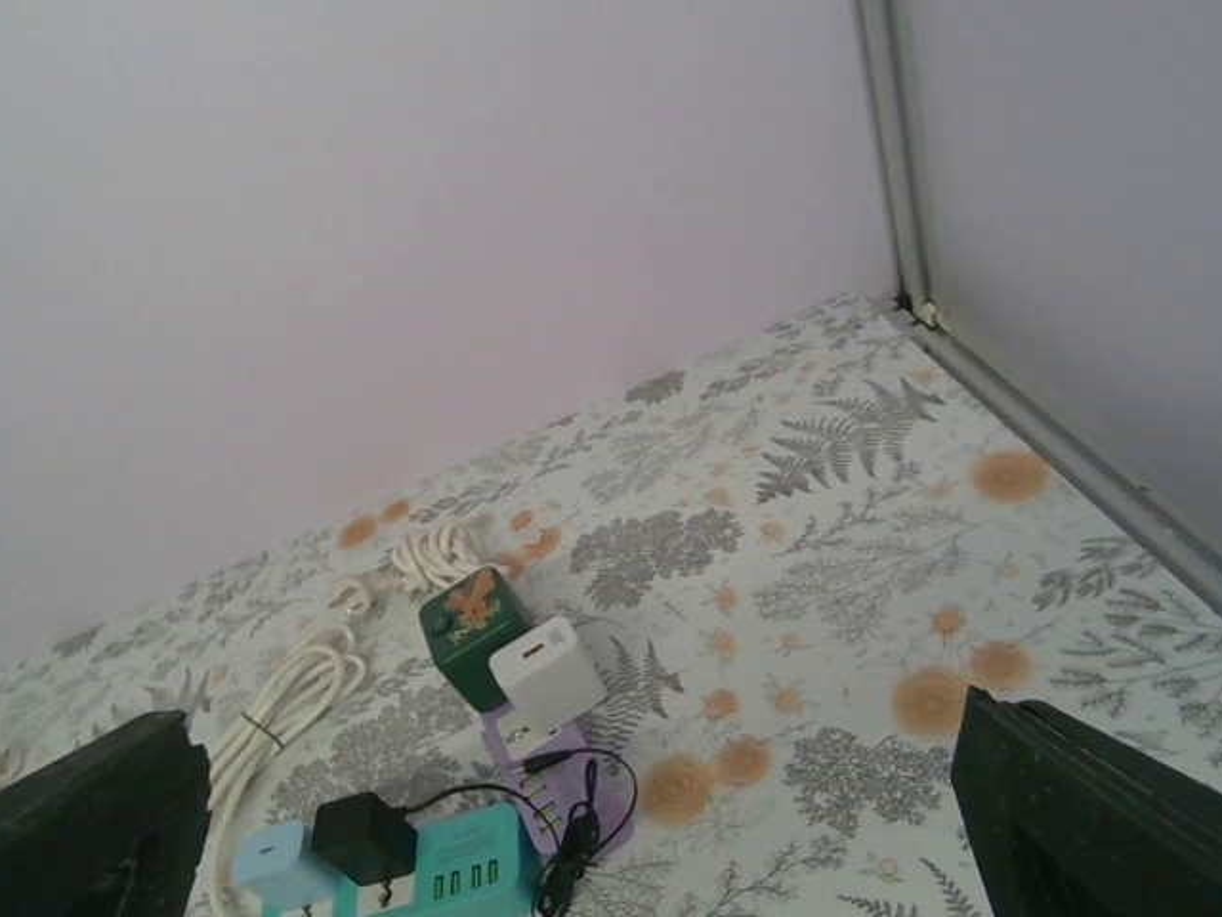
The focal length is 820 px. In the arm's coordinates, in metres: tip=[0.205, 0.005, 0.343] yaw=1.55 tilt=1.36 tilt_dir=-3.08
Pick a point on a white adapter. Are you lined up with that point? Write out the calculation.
White adapter: at (545, 673)
Going straight down, the gripper lands: below the image
Offset right in the image ≈ -0.128 m
Offset up in the image ≈ 0.228 m
Image right, in the arm's axes = (cos(yaw), sin(yaw)) = (cos(1.55), sin(1.55)) = (0.021, 1.000)
Image up, in the arm's axes = (-sin(yaw), cos(yaw)) = (-1.000, 0.021)
Move = offset right × image right + offset up × image up = -0.128 × (0.021, 1.000) + 0.228 × (-1.000, 0.021) = (-0.231, -0.123) m
New position = tip + move = (0.205, 0.005) + (-0.231, -0.123) = (-0.026, -0.118) m
Distance to move = √((-0.231)² + (-0.123)²) = 0.262 m
Lined up (within 0.02 m)? 0.262 ≥ 0.02, so no
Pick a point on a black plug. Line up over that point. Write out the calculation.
Black plug: at (363, 833)
Going straight down, the gripper lands: below the image
Offset right in the image ≈ -0.221 m
Offset up in the image ≈ 0.150 m
Image right, in the arm's axes = (cos(yaw), sin(yaw)) = (cos(1.55), sin(1.55)) = (0.021, 1.000)
Image up, in the arm's axes = (-sin(yaw), cos(yaw)) = (-1.000, 0.021)
Move = offset right × image right + offset up × image up = -0.221 × (0.021, 1.000) + 0.150 × (-1.000, 0.021) = (-0.155, -0.218) m
New position = tip + move = (0.205, 0.005) + (-0.155, -0.218) = (0.050, -0.213) m
Distance to move = √((-0.155)² + (-0.218)²) = 0.267 m
Lined up to begin with (within 0.02 m)? 0.267 ≥ 0.02, so no
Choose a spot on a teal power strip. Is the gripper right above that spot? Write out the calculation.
Teal power strip: at (480, 862)
Going straight down, the gripper lands: below the image
Offset right in the image ≈ -0.180 m
Offset up in the image ≈ 0.152 m
Image right, in the arm's axes = (cos(yaw), sin(yaw)) = (cos(1.55), sin(1.55)) = (0.021, 1.000)
Image up, in the arm's axes = (-sin(yaw), cos(yaw)) = (-1.000, 0.021)
Move = offset right × image right + offset up × image up = -0.180 × (0.021, 1.000) + 0.152 × (-1.000, 0.021) = (-0.156, -0.177) m
New position = tip + move = (0.205, 0.005) + (-0.156, -0.177) = (0.049, -0.172) m
Distance to move = √((-0.156)² + (-0.177)²) = 0.236 m
Lined up (within 0.02 m)? 0.236 ≥ 0.02, so no
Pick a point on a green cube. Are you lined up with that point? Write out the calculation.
Green cube: at (466, 619)
Going straight down, the gripper lands: below the image
Offset right in the image ≈ -0.172 m
Offset up in the image ≈ 0.264 m
Image right, in the arm's axes = (cos(yaw), sin(yaw)) = (cos(1.55), sin(1.55)) = (0.021, 1.000)
Image up, in the arm's axes = (-sin(yaw), cos(yaw)) = (-1.000, 0.021)
Move = offset right × image right + offset up × image up = -0.172 × (0.021, 1.000) + 0.264 × (-1.000, 0.021) = (-0.268, -0.166) m
New position = tip + move = (0.205, 0.005) + (-0.268, -0.166) = (-0.063, -0.161) m
Distance to move = √((-0.268)² + (-0.166)²) = 0.315 m
Lined up (within 0.02 m)? 0.315 ≥ 0.02, so no
